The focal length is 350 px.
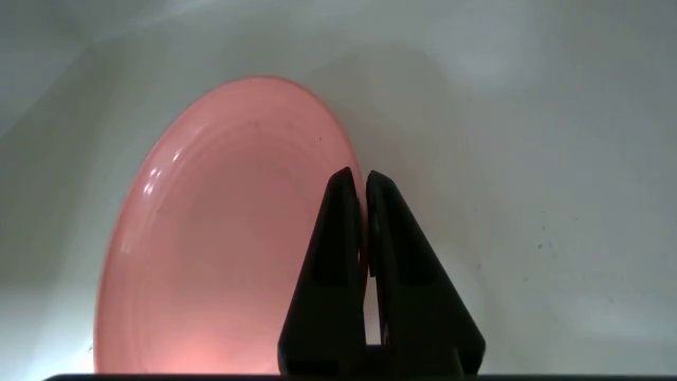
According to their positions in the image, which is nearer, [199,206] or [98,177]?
[199,206]

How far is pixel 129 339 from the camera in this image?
15.9 centimetres

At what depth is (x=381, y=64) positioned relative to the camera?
204 millimetres

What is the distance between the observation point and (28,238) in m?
0.267

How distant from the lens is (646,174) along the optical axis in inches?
4.74

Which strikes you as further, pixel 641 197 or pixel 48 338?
pixel 48 338

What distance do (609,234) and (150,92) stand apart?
0.343 m

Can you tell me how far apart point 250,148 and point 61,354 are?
0.159 meters

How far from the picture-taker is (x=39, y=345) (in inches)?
7.83

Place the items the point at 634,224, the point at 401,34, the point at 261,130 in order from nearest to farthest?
the point at 634,224
the point at 261,130
the point at 401,34

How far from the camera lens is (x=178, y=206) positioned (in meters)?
0.175

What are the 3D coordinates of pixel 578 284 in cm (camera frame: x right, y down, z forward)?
(7.9, 2.9, 11.1)

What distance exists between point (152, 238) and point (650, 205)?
8.23 inches

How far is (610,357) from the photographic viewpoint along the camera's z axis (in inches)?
3.94

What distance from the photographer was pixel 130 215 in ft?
0.589

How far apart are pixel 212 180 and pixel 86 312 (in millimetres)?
117

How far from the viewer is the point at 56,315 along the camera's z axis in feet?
0.677

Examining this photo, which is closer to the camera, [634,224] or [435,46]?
[634,224]

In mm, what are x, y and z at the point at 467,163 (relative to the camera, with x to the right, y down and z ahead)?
(58, -13, 151)

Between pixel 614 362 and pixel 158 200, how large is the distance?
0.643 ft

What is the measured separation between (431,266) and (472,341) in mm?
19

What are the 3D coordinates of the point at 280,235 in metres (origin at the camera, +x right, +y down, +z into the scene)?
(-0.023, 0.018, 0.146)

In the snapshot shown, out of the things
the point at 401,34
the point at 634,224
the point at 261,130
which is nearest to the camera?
the point at 634,224
